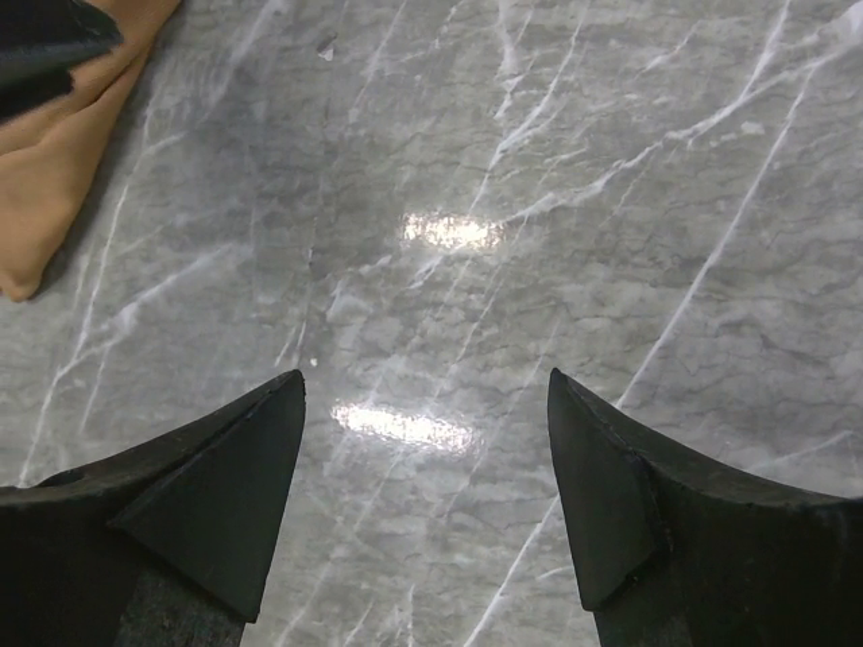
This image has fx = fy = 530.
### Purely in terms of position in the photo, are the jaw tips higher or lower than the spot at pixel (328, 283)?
lower

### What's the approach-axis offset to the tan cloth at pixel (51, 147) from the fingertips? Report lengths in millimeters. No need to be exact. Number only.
166

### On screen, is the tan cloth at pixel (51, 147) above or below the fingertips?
above

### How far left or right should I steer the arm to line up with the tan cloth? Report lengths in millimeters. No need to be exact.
left by 203

